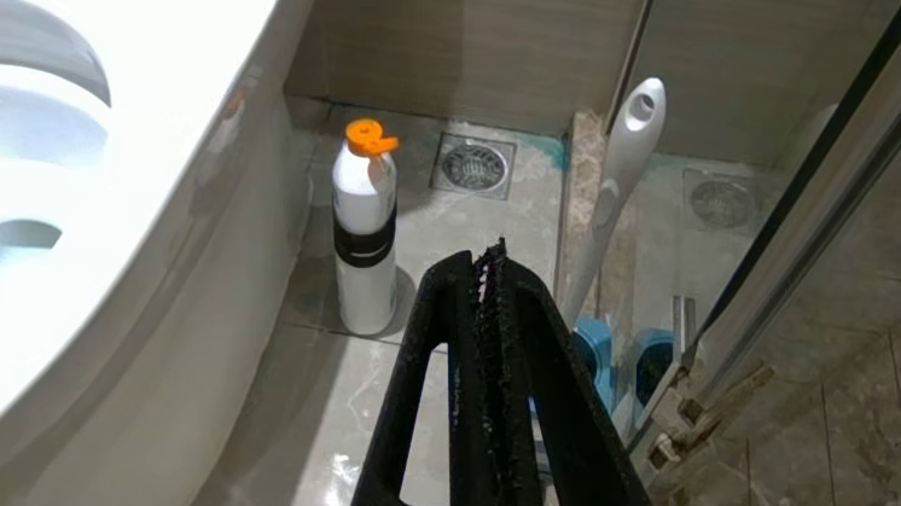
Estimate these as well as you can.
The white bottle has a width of 5.5 centimeters.
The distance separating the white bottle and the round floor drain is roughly 31.4 centimeters.
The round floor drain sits 94.4 centimeters from the camera.
